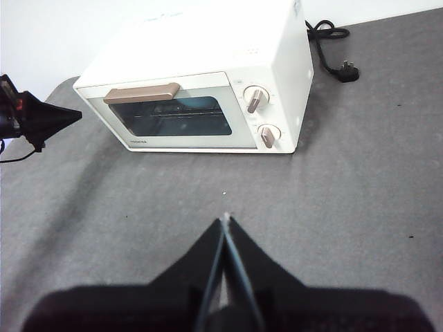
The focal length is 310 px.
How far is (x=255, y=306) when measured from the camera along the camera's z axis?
72mm

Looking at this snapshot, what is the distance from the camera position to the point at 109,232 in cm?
57.5

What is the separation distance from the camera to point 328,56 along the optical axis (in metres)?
0.674

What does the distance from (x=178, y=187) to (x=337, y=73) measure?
0.380 m

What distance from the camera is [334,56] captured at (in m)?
0.665

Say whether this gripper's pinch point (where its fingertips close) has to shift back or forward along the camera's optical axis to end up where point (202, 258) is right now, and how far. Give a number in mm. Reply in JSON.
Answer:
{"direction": "back", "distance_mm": 41}

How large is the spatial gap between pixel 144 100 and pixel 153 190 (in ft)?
0.650

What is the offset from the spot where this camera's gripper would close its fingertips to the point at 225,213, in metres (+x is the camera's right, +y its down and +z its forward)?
(-0.003, 0.052, 0.368)

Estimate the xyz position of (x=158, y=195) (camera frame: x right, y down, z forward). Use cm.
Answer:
(-13.1, 5.8, 59.1)

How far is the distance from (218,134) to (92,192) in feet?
1.042

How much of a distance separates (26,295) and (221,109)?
0.472m

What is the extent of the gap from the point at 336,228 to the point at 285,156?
15.8cm

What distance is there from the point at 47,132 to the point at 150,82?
194 mm

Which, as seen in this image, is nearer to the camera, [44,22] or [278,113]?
[278,113]

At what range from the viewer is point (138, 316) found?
0.172 ft

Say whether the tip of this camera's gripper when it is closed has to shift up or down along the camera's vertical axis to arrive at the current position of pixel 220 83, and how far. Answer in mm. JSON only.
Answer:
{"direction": "up", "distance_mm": 139}

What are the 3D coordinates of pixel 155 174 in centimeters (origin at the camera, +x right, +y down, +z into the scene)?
(-14.3, 2.0, 63.0)

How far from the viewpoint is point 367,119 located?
53.4 centimetres

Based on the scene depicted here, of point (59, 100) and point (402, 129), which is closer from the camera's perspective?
point (402, 129)

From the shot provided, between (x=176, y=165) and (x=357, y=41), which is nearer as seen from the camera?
(x=176, y=165)

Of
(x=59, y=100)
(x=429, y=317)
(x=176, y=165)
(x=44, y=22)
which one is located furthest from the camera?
(x=59, y=100)

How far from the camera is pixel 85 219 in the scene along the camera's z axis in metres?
0.616

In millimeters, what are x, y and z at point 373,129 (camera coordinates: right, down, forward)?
(241, -60, 517)

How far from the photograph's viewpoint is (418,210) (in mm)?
413

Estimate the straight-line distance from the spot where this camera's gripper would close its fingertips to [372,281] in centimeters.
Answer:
32.5

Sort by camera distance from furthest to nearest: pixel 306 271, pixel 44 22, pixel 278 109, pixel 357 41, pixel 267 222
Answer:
pixel 44 22 > pixel 357 41 > pixel 267 222 > pixel 278 109 > pixel 306 271

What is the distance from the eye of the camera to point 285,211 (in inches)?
18.82
